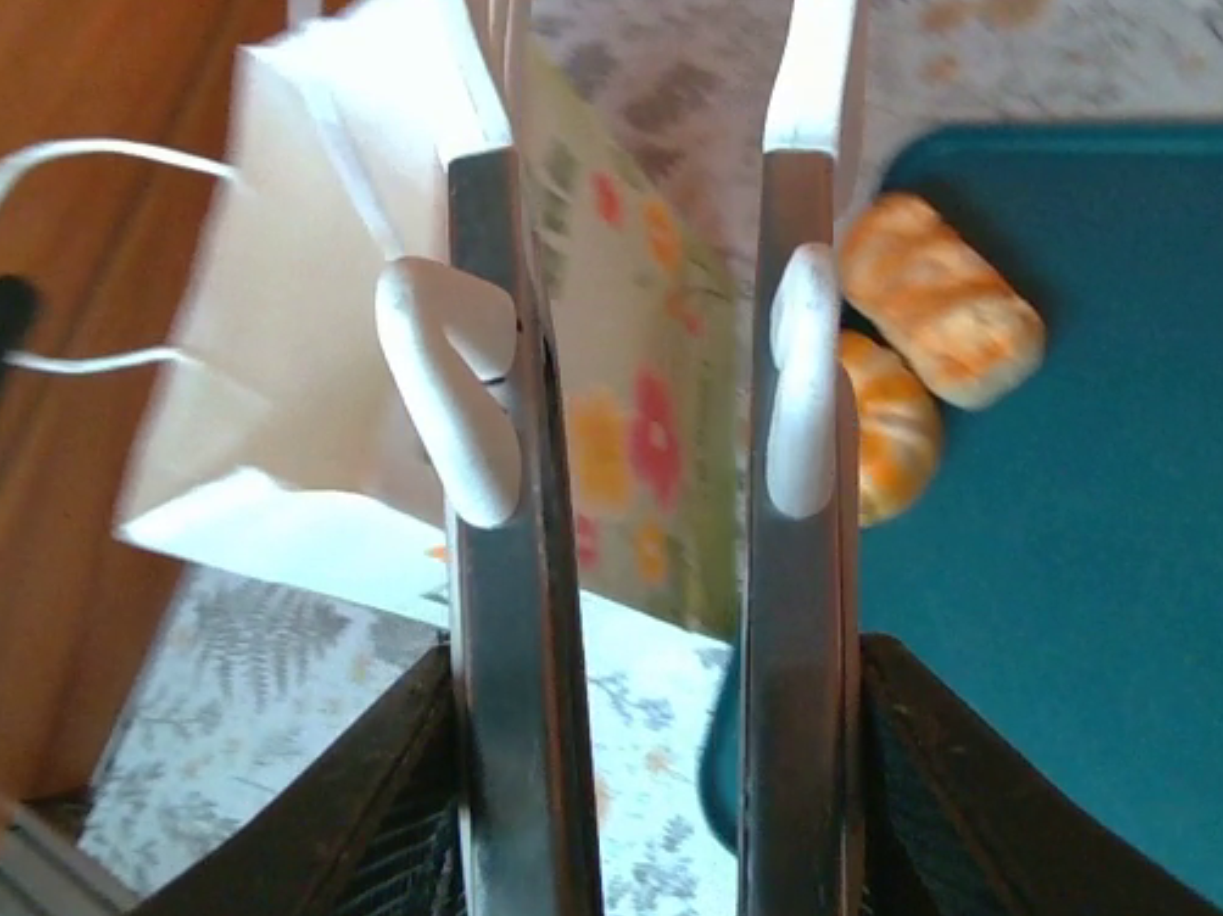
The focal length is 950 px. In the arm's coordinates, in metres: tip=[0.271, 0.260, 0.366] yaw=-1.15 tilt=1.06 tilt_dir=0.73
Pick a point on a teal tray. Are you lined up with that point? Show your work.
Teal tray: pixel (1156, 559)
Going straight down, the gripper lands at: (661, 684)
Gap right in the picture ≈ 0.046 m
Gap up in the picture ≈ 0.101 m
Picture right, in the arm's axes = (cos(yaw), sin(yaw)) = (cos(-1.15), sin(-1.15)) = (0.408, -0.913)
Picture up, in the arm's axes = (-sin(yaw), cos(yaw)) = (0.913, 0.408)
Move = gap right × picture right + gap up × picture up = 0.046 × (0.408, -0.913) + 0.101 × (0.913, 0.408) = (0.111, -0.001) m
Target = tip + move = (0.271, 0.260) + (0.111, -0.001) = (0.382, 0.259) m
Distance to move = √(0.111² + (-0.001)²) = 0.111 m
Lined up (within 0.02 m)? 0.111 ≥ 0.02, so no
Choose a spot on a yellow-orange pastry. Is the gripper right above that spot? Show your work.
Yellow-orange pastry: pixel (895, 408)
Going straight down, the gripper lands at: (661, 684)
Gap right in the picture ≈ -0.040 m, ignoring height (the point only appears right of the landing spot because of the viewpoint)
Gap up in the picture ≈ 0.170 m
Picture right, in the arm's axes = (cos(yaw), sin(yaw)) = (cos(-1.15), sin(-1.15)) = (0.408, -0.913)
Picture up, in the arm's axes = (-sin(yaw), cos(yaw)) = (0.913, 0.408)
Move = gap right × picture right + gap up × picture up = -0.040 × (0.408, -0.913) + 0.170 × (0.913, 0.408) = (0.139, 0.106) m
Target = tip + move = (0.271, 0.260) + (0.139, 0.106) = (0.410, 0.366) m
Distance to move = √(0.139² + 0.106²) = 0.175 m
Lined up (within 0.02 m)? 0.175 ≥ 0.02, so no
